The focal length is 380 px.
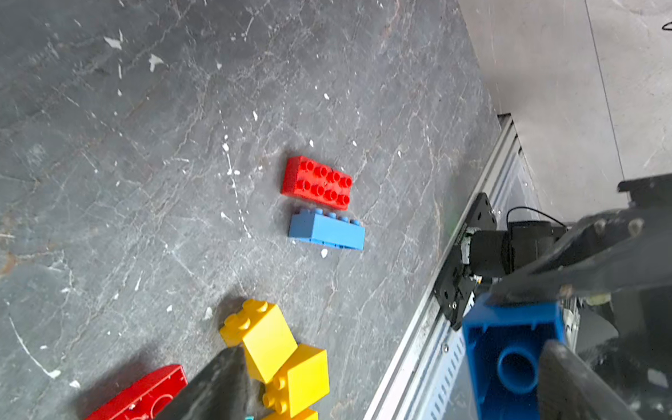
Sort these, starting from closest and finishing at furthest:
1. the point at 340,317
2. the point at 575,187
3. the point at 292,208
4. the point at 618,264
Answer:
1. the point at 618,264
2. the point at 292,208
3. the point at 340,317
4. the point at 575,187

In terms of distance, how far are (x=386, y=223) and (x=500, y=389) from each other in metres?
0.31

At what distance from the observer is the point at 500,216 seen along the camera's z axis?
2.139ft

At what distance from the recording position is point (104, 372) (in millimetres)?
262

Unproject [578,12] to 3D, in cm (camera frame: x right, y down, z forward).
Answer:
(39.8, -30.2, 54.5)

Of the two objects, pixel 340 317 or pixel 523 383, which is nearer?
pixel 523 383

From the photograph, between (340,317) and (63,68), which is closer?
(63,68)

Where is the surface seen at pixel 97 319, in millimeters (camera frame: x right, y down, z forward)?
(-136, 57, 258)

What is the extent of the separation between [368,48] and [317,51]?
0.267 feet

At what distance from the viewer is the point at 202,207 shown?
0.30 metres

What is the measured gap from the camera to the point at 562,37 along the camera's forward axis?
58.2 cm

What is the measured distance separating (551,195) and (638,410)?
2.524 feet

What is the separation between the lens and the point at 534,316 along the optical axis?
127 millimetres

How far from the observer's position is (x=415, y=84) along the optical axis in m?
0.49

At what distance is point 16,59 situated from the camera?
0.23 m

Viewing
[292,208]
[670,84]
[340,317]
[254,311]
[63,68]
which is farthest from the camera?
[670,84]

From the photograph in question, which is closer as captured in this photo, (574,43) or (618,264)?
(618,264)

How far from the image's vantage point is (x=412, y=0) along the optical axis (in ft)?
1.61

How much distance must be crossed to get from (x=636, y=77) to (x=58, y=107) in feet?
2.44

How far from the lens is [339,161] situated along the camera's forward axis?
39.2 cm

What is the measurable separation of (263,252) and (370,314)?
14.6 cm

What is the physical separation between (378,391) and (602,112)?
0.59 metres

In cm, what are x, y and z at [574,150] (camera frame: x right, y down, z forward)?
(47.6, -11.0, 69.5)
